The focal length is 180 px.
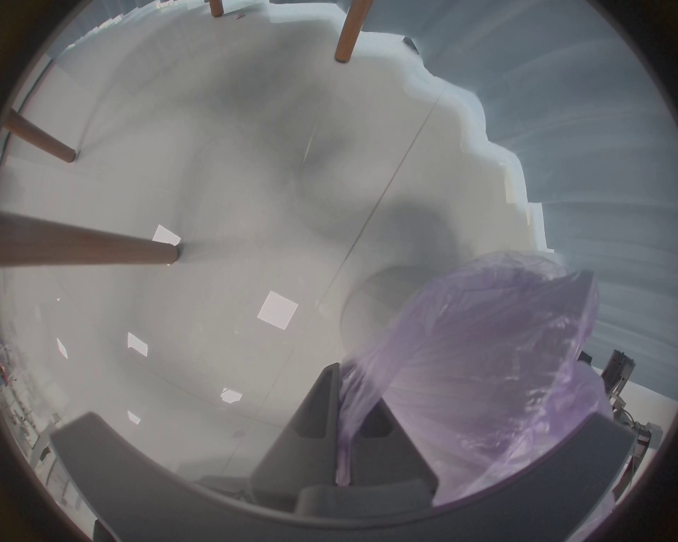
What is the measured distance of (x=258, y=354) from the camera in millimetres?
249

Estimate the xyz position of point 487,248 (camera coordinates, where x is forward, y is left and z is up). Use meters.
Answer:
(0.350, -0.341, 0.055)

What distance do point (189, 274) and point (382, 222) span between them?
0.955 feet

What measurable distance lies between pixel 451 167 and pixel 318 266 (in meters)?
0.318

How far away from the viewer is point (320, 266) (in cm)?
25.5

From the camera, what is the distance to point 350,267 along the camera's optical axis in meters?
0.266

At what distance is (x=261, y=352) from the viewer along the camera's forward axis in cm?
25.0

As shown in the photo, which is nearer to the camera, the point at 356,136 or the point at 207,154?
the point at 207,154

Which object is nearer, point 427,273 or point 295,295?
point 295,295

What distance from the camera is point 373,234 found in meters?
0.268

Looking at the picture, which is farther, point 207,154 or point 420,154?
point 420,154

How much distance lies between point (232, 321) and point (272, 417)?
0.651 feet

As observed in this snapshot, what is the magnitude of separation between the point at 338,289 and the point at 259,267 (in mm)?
116

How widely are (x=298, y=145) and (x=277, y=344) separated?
290 mm

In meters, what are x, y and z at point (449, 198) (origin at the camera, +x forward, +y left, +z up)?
(0.298, -0.207, 0.140)

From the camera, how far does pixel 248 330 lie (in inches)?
9.49

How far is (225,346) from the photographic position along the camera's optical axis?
0.771 ft

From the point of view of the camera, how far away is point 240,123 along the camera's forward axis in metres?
0.194

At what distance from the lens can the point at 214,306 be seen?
0.225 m

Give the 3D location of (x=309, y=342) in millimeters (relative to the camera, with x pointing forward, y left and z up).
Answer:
(267, 45, -107)

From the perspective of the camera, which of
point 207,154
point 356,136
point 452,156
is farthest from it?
point 452,156

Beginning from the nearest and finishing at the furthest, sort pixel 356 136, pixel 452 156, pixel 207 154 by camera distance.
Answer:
pixel 207 154 → pixel 356 136 → pixel 452 156

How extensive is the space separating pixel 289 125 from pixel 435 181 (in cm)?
25.8
